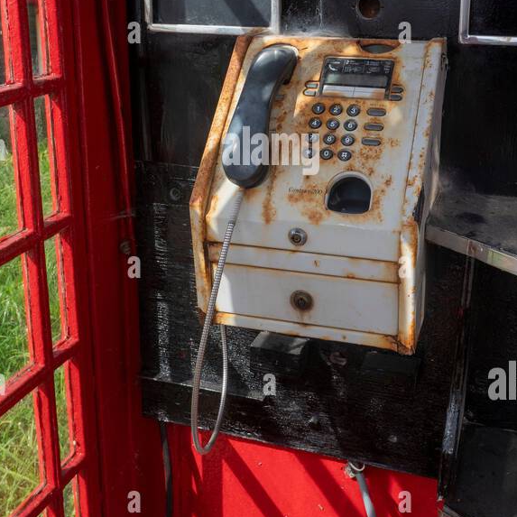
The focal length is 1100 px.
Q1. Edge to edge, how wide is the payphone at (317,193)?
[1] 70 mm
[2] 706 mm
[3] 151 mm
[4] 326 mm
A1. 4

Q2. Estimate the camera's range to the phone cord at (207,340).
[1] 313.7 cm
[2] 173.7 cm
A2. 2

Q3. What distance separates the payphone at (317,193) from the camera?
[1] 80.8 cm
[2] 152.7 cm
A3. 2

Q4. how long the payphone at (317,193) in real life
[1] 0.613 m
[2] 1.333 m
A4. 1

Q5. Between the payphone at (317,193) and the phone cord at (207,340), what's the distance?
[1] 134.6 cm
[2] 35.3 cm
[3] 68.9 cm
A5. 2

